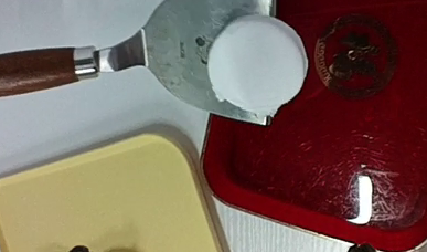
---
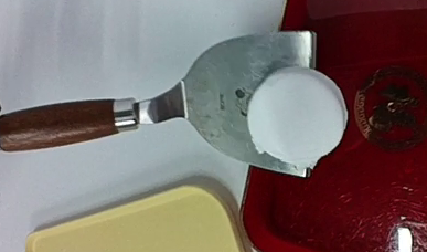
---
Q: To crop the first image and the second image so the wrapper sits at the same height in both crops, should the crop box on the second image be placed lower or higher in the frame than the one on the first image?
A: lower
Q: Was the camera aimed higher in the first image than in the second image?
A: no
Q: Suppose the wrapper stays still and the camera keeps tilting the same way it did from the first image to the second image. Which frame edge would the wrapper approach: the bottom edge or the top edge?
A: the bottom edge
